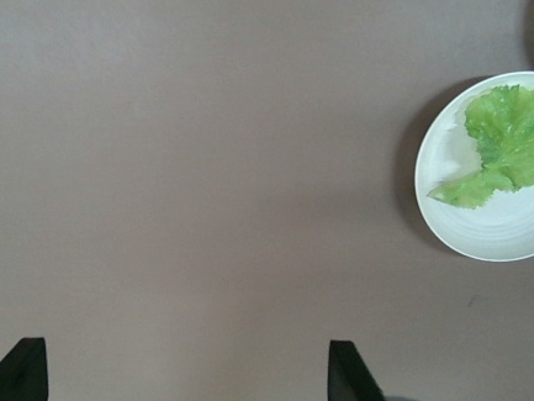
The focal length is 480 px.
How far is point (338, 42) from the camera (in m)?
0.547
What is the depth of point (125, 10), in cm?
54.3
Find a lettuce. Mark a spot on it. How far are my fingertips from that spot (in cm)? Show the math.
Where the fingertips would meet: at (187, 367), depth: about 16.4 cm
Lettuce: at (511, 119), depth: about 54.6 cm
Ahead = object depth - fingertip depth = 54.6 - 16.4 = 38.2 cm
Right of the fingertips: about 34.9 cm
Down from the fingertips: about -14.0 cm
Distance = sqrt(ahead^2 + right^2 + down^2) = sqrt(38.2^2 + 34.9^2 + (-14.0)^2) = 53.6 cm
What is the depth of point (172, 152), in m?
0.582
